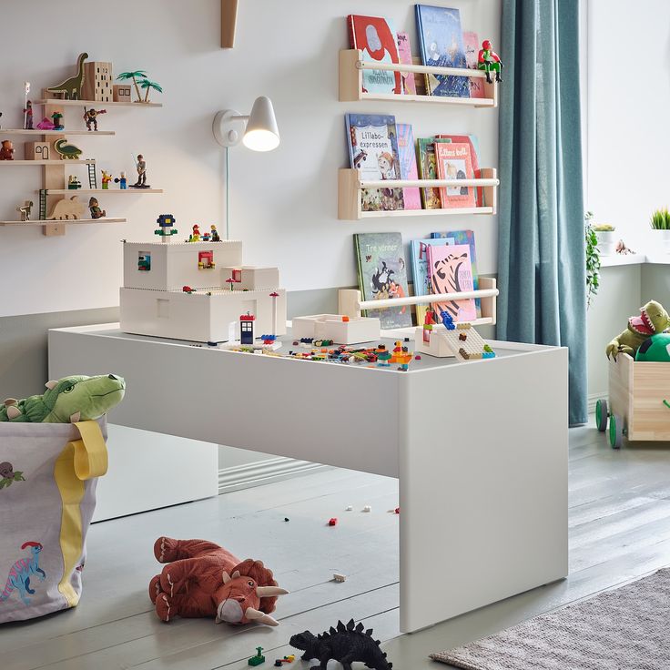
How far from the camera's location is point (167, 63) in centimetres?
329

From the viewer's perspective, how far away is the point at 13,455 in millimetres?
2457

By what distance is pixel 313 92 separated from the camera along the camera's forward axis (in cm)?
368

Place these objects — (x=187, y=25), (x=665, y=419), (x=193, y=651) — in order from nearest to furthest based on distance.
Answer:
1. (x=193, y=651)
2. (x=187, y=25)
3. (x=665, y=419)

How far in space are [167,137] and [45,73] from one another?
44 centimetres

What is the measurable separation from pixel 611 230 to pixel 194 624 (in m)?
3.27

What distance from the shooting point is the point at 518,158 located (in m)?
4.37

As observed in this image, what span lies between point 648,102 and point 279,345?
3149 mm

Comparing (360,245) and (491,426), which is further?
(360,245)

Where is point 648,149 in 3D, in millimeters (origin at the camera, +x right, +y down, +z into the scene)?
(1531, -904, 5254)

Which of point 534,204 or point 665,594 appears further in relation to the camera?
point 534,204

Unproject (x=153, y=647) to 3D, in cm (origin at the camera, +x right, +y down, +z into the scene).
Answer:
(-39, 68, 233)

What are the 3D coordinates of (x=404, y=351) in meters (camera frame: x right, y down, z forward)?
(0.17, 0.04, 2.62)

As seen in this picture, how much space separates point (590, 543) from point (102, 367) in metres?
1.46

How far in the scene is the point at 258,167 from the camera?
3572 mm

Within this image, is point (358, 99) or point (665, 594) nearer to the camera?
point (665, 594)

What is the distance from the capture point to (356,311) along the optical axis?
3.79 m

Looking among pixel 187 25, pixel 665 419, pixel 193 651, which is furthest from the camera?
pixel 665 419

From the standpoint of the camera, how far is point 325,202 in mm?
3781

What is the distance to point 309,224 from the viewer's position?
3.74 meters

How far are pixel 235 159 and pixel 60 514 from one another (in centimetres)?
142

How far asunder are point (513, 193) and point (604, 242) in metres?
0.88

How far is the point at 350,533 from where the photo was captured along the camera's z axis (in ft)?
10.3
